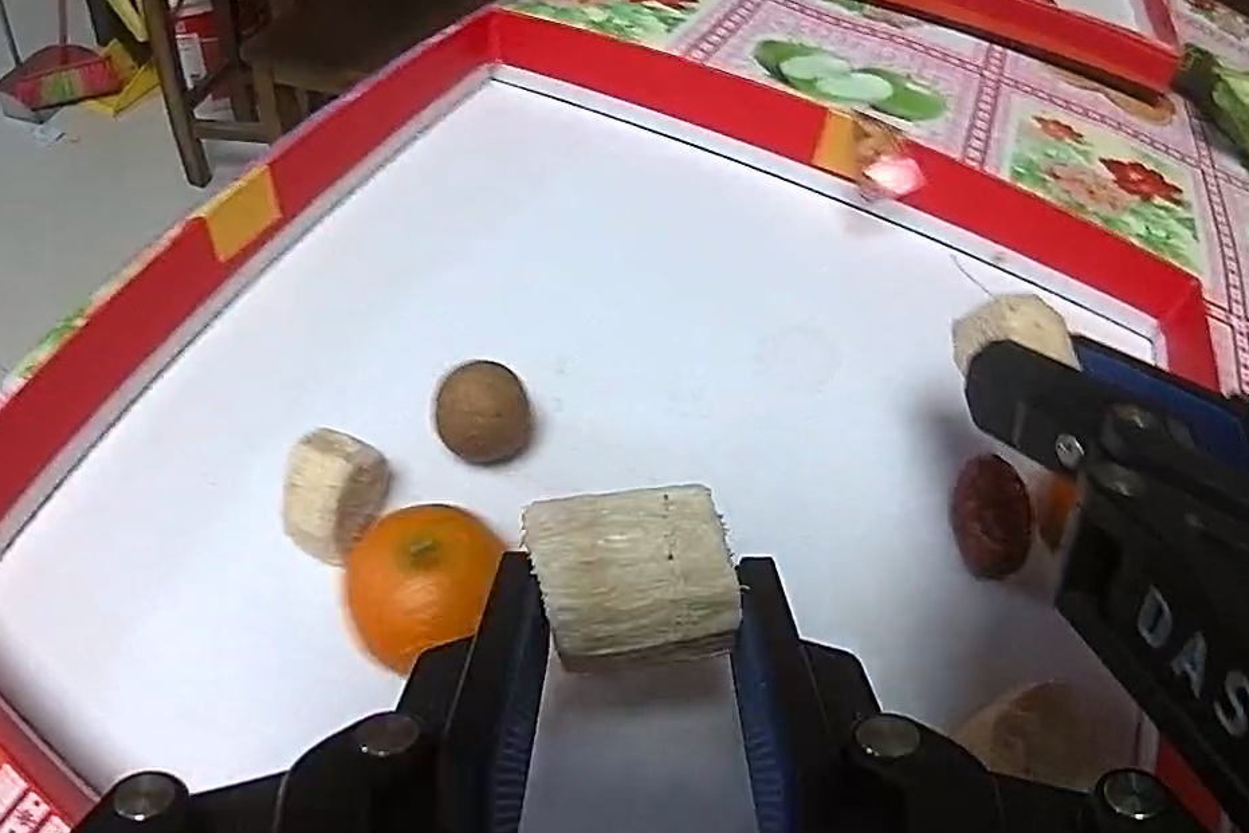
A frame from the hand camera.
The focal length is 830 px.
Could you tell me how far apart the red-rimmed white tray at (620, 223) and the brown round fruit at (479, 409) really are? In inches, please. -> 3.7 in
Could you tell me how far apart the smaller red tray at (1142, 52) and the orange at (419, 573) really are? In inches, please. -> 16.1 in
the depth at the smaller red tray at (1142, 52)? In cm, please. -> 34.3 cm
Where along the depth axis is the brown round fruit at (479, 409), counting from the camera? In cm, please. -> 16.7 cm
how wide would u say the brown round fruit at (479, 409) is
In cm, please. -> 2.0 cm
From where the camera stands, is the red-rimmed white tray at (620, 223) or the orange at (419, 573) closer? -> the orange
